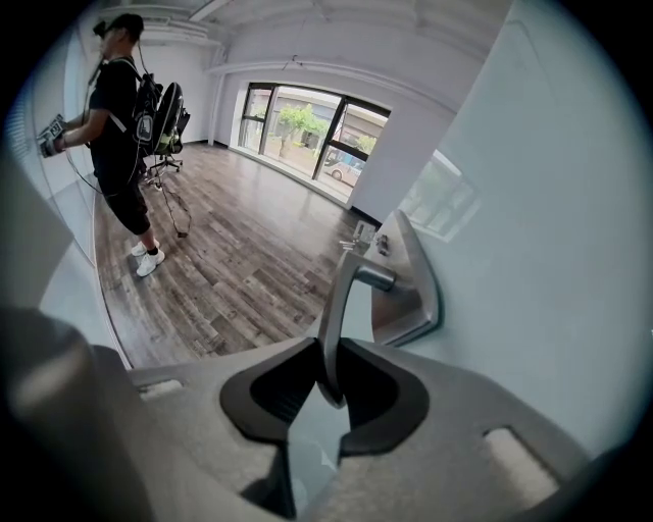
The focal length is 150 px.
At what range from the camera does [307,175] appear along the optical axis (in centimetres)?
297.7

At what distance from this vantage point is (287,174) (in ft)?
9.347

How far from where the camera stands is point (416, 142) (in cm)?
165.0

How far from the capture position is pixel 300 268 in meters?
1.434

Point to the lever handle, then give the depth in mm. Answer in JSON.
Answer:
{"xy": [334, 317], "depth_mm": 103}

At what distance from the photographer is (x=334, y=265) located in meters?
1.613

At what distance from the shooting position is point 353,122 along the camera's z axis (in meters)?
2.104

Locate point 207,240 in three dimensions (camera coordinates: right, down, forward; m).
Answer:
(-1.145, -0.205, 1.246)

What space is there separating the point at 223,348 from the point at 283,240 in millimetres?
1137

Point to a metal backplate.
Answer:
[413,297]

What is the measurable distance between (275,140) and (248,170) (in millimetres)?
1145

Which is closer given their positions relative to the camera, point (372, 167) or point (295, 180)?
point (372, 167)

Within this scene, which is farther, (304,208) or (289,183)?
(289,183)

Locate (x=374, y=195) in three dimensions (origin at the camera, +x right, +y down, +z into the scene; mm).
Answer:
(750, -1077, 2342)

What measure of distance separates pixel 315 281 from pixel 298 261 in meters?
0.272

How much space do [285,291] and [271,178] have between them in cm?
231.9

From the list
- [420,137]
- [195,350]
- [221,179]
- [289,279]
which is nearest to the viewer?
[195,350]

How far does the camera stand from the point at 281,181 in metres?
2.599

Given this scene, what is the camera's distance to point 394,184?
6.873ft
